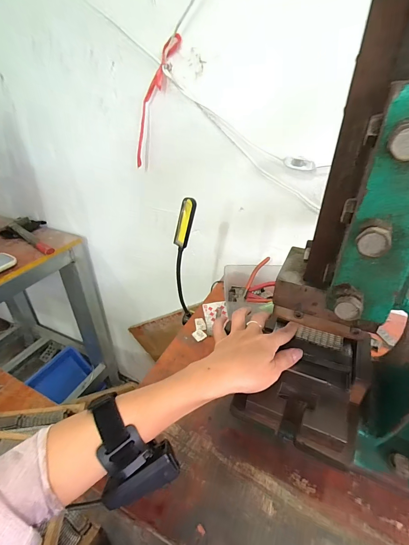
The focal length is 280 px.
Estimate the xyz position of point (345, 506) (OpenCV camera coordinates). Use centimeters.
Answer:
(15.6, 26.0, 31.1)

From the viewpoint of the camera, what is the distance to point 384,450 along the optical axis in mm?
335

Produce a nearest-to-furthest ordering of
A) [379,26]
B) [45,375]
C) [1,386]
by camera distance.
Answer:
[379,26], [1,386], [45,375]

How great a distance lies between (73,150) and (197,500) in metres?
0.83

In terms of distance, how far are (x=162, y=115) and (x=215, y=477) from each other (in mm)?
640

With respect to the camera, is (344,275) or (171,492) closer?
(344,275)

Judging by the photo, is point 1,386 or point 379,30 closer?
point 379,30

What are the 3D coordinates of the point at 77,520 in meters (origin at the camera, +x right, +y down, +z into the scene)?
(-0.207, 0.404, 0.456)

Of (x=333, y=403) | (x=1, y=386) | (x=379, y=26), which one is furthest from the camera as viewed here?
(x=1, y=386)

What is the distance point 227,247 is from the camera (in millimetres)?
694

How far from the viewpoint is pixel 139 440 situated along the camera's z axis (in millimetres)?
247

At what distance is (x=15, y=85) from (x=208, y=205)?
0.57 meters

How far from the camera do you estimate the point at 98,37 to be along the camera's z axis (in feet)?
1.87

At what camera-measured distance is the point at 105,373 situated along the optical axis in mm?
1186

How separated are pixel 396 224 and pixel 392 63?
0.348 feet

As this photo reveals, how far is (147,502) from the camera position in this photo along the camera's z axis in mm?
312

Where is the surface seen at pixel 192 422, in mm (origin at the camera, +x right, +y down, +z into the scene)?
(-17, 209, 391)

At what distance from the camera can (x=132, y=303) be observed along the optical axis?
40.86 inches

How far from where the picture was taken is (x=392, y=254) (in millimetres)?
179

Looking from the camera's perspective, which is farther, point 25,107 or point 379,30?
point 25,107

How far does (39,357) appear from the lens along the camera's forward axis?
1350mm

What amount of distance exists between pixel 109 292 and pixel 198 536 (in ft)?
2.69

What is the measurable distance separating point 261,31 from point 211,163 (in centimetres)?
24.0
